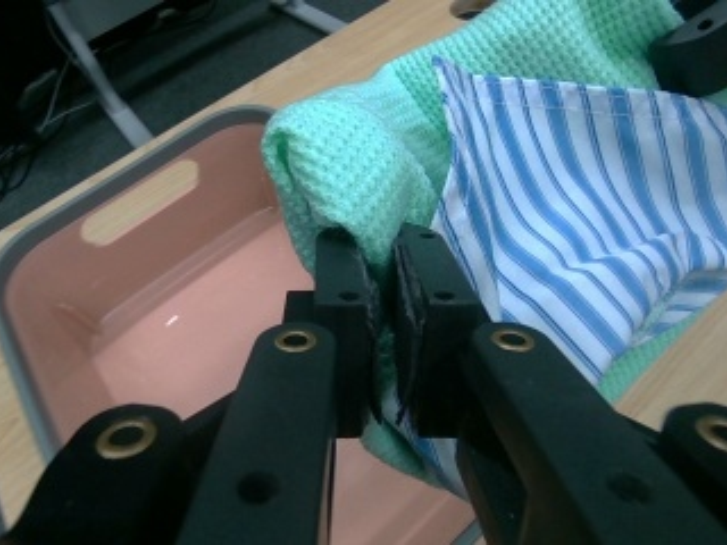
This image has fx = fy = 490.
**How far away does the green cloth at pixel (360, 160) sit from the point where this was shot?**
Around 9.4 cm.

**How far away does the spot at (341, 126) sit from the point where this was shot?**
Around 9.6 cm.

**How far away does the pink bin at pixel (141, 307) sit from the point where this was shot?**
Around 33.4 cm.

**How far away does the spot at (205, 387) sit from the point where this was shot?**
Around 29.7 cm.

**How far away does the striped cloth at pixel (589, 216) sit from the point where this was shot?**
Around 13.2 cm.

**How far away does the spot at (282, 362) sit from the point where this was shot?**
Around 6.8 cm.

